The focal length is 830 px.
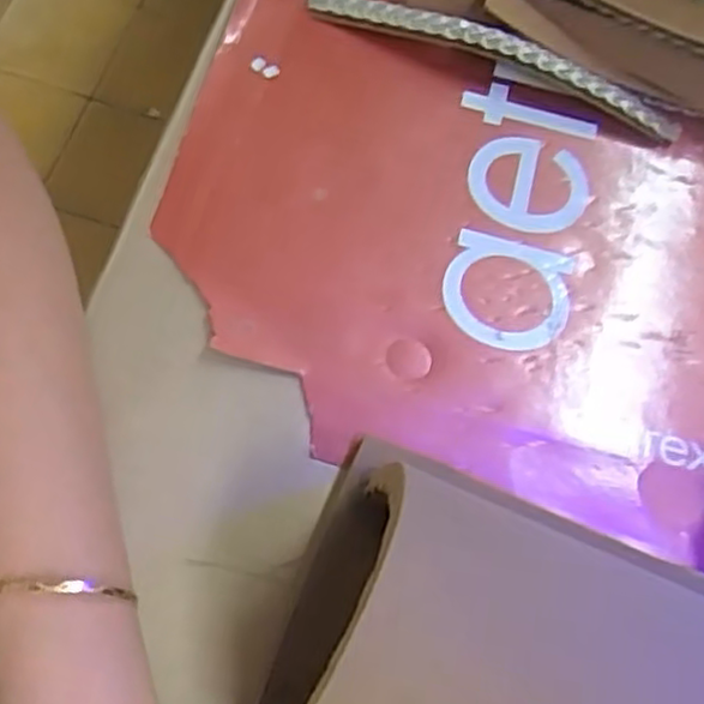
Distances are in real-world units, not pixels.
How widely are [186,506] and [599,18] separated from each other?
0.299 meters

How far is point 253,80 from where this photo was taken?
1.317 ft

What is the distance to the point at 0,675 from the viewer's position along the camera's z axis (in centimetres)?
22.0

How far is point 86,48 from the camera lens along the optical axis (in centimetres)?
122.6

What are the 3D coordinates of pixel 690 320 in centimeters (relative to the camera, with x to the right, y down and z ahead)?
(14.5, -1.4, 38.2)

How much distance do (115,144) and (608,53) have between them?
0.942m

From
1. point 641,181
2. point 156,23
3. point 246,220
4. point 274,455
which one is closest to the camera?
point 274,455

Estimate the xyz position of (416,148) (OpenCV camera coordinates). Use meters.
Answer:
(0.029, -0.096, 0.395)

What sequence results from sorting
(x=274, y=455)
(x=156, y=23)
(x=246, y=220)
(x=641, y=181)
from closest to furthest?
(x=274, y=455), (x=246, y=220), (x=641, y=181), (x=156, y=23)

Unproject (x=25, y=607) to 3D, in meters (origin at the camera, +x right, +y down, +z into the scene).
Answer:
(-0.092, 0.072, 0.223)

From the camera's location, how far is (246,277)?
35.7 centimetres

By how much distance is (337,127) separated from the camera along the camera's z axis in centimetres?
39.6

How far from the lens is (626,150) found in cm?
41.1

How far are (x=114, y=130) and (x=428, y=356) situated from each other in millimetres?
988

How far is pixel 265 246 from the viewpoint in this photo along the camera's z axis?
0.364 m

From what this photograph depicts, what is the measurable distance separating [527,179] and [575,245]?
0.039 meters

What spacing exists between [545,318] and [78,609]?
0.768ft

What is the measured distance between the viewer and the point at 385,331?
1.169 ft

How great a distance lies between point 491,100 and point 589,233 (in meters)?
0.081

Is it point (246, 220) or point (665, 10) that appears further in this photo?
point (665, 10)

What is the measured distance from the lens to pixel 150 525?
0.315m

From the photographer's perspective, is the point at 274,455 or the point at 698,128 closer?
the point at 274,455
